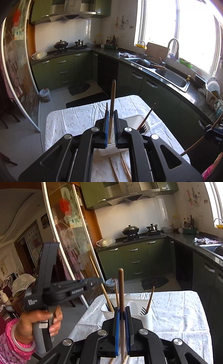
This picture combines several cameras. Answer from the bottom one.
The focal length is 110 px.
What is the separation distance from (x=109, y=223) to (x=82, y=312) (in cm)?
185.3

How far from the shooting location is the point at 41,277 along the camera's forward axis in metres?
0.149

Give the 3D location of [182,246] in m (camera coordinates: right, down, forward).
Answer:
(0.807, -0.330, 1.070)

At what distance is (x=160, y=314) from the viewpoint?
1.340 ft

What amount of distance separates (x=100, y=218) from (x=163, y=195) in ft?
4.789

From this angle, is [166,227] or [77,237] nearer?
[77,237]

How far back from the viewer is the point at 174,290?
4.989 ft

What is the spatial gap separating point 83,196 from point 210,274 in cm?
226.8

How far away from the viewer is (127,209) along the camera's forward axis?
6.730 ft

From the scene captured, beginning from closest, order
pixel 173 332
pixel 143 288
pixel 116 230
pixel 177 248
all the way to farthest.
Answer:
1. pixel 173 332
2. pixel 177 248
3. pixel 143 288
4. pixel 116 230

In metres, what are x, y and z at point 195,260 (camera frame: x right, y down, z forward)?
(0.763, -0.135, 0.809)

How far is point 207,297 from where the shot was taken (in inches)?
24.71

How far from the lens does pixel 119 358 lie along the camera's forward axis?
289mm

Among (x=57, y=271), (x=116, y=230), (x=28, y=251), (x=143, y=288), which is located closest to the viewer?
(x=57, y=271)

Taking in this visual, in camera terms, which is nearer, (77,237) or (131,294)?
(131,294)

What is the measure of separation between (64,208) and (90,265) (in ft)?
3.219

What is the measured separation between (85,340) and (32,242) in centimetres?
405.4

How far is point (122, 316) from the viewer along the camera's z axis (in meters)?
0.113

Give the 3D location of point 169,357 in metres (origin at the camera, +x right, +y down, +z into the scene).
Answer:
(0.040, 0.059, 0.054)

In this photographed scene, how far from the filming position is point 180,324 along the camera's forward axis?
1.068ft

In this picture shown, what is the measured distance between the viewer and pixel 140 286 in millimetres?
1952

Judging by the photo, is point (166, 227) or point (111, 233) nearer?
point (166, 227)

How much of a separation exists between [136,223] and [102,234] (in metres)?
0.761
